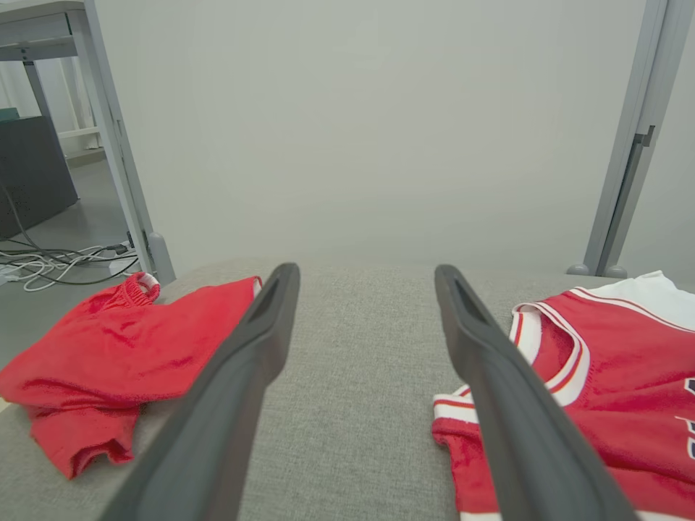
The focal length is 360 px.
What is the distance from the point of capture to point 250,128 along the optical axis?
0.710 meters

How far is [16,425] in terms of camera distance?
26.7 centimetres

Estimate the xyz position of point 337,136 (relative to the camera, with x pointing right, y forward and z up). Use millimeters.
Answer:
(-18, 670, 234)

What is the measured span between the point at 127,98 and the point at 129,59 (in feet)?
0.254

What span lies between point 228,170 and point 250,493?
0.681 metres

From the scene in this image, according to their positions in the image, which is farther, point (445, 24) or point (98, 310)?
point (445, 24)

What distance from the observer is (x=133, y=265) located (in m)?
1.254

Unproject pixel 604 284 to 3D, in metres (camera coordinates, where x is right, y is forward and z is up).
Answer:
(0.290, 0.373, -0.028)

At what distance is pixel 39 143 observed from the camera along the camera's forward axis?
159.9cm

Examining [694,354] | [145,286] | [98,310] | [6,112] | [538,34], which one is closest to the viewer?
[694,354]

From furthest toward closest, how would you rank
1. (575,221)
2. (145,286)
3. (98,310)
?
(575,221)
(145,286)
(98,310)

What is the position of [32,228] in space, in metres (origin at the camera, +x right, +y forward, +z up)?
(-1.397, 1.646, 0.144)

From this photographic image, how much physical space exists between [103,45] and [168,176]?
27.6 cm

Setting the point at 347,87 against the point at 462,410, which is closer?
the point at 462,410

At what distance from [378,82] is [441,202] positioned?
247mm

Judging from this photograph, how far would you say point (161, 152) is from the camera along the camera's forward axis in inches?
31.30

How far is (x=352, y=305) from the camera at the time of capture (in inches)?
14.14

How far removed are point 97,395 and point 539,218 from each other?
0.671 meters

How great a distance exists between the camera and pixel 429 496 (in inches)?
7.41

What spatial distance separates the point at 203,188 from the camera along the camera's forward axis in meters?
0.809

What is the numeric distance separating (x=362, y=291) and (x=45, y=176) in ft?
6.272

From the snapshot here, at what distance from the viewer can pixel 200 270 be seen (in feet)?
1.629
